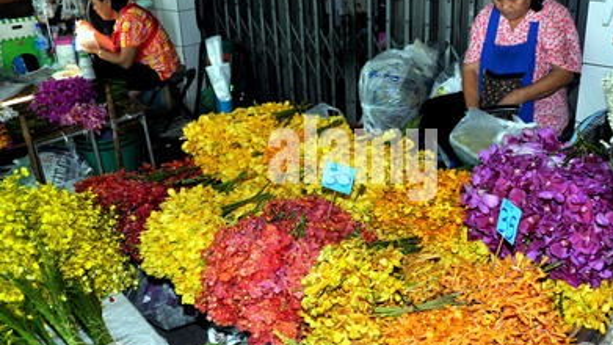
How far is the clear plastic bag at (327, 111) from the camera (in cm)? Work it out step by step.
Opposite edges: (305, 112), (342, 112)
Physical size ≈ 21.0 cm
Size in the image = 342 - 305 = 37 px
Focal length ≈ 550 px
Distance = focal length · physical size / size in the image = 550 · 21.0 / 37 = 312.2 cm
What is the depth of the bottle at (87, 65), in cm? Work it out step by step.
Opposite edges: (82, 51), (89, 79)
Physical size ≈ 24.7 cm
Size in the image = √((89 - 82)² + (79 - 51)²) = 29 px
Distance = focal length · physical size / size in the image = 550 · 24.7 / 29 = 468.4 cm
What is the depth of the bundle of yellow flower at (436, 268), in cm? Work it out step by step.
Opposite edges: (404, 279), (491, 254)
Physical size ≈ 31.7 cm
Size in the image = √((491 - 404)² + (279 - 254)²) = 91 px
Distance = focal length · physical size / size in the image = 550 · 31.7 / 91 = 191.6 cm
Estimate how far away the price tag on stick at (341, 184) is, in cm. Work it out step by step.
Opposite edges: (341, 164), (329, 214)
Physical size ≈ 20.3 cm
Size in the image = √((341 - 329)² + (214 - 164)²) = 51 px
Distance = focal length · physical size / size in the image = 550 · 20.3 / 51 = 218.9 cm
